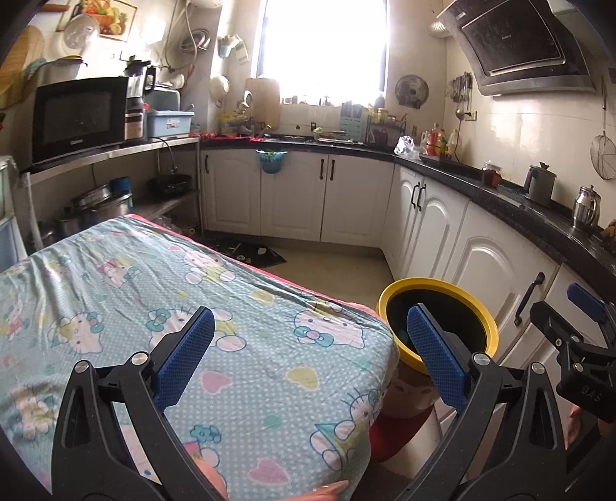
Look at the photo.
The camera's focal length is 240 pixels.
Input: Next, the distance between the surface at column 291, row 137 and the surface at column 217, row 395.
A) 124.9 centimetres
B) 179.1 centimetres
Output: B
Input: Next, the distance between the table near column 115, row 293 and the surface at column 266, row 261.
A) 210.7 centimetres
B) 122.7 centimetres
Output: B
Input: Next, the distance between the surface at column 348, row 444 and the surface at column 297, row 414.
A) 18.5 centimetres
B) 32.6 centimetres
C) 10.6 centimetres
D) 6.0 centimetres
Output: D
